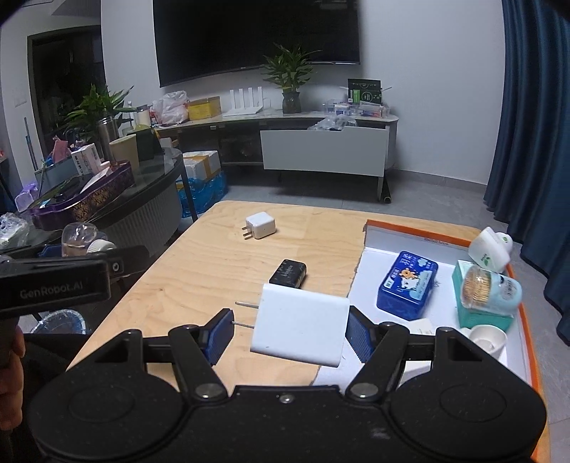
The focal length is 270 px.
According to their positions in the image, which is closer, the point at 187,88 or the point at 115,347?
the point at 115,347

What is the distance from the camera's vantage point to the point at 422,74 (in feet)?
3.671

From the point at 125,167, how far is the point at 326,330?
0.611m

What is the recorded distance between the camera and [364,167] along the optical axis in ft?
3.749

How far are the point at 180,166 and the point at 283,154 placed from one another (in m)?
0.632

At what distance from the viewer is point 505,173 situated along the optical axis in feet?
3.478

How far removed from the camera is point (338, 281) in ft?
1.134

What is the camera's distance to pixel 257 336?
0.396 ft

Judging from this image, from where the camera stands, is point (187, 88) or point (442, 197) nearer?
point (442, 197)

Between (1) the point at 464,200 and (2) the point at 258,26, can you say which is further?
(1) the point at 464,200

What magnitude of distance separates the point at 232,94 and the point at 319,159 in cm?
80.6

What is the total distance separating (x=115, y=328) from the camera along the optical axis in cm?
28.9

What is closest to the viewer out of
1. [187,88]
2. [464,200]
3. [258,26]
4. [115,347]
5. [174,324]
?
[115,347]

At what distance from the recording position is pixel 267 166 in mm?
1267

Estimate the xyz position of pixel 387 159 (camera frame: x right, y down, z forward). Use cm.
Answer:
(47.5, -43.4, 114.8)

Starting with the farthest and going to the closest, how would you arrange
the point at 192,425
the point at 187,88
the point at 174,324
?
the point at 187,88, the point at 174,324, the point at 192,425

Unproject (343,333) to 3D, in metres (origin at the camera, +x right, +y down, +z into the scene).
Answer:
(0.027, 0.040, 0.123)

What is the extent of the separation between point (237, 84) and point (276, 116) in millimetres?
478

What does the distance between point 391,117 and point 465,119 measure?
0.548 metres

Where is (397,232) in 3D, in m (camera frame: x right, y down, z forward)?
(0.159, -0.027, 0.361)

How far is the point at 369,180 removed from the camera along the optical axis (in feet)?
5.046

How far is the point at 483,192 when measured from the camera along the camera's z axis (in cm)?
139.6

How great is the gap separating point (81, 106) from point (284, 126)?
0.965m
